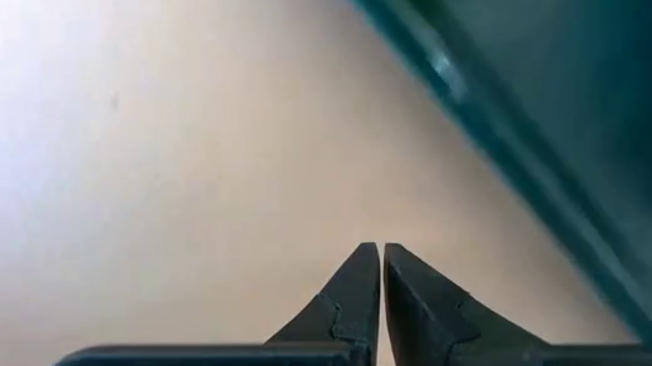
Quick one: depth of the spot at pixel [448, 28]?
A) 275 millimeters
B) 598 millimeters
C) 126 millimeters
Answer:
C
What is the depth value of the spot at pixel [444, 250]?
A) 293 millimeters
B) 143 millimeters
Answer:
B
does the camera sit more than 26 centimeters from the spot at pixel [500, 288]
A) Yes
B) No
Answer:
B
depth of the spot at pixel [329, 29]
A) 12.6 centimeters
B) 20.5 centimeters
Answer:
A
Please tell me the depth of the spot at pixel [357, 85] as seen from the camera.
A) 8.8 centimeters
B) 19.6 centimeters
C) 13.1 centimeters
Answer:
C
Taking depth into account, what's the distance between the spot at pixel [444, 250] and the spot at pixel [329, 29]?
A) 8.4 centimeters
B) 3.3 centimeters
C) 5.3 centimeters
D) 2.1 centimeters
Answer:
A
